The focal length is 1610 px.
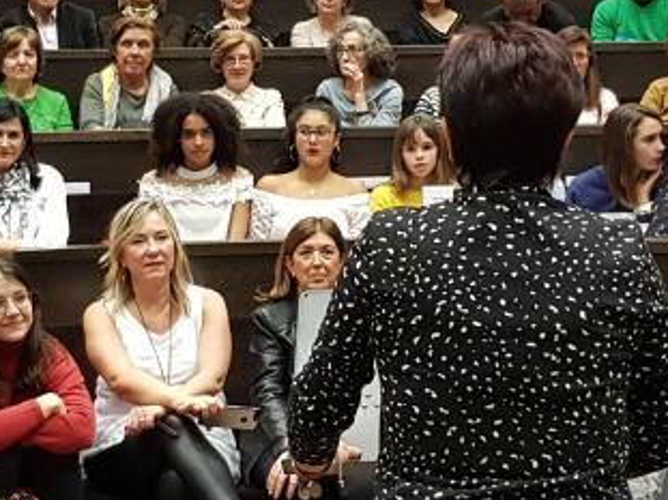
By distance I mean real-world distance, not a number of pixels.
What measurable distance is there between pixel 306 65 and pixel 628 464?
4.29 meters

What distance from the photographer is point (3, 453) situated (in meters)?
3.47

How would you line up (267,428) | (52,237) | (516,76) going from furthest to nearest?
1. (52,237)
2. (267,428)
3. (516,76)

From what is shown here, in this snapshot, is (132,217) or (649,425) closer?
(649,425)

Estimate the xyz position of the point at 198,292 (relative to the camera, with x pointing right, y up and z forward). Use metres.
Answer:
(-0.32, -0.10, 3.83)

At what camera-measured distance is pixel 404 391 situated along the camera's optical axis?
1.49 meters

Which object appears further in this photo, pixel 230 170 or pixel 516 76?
pixel 230 170

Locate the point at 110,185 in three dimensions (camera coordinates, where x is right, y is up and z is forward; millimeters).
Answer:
(-687, 199, 4944)

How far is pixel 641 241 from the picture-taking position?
1.54 m

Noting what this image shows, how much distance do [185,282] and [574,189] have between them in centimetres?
133

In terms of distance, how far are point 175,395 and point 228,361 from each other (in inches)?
12.6

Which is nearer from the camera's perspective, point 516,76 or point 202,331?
point 516,76

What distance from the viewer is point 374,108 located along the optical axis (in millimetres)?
5400

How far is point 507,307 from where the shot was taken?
146cm

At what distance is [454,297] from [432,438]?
137 mm

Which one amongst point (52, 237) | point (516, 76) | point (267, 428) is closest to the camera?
point (516, 76)

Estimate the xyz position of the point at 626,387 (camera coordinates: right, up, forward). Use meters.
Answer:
(0.27, -0.13, 1.51)

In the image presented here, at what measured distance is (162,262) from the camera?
372 cm

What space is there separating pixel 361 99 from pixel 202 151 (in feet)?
3.28

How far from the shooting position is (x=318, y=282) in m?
3.74

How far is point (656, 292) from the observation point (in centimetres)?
149

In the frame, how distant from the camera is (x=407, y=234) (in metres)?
1.49

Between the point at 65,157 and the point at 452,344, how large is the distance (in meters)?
3.59
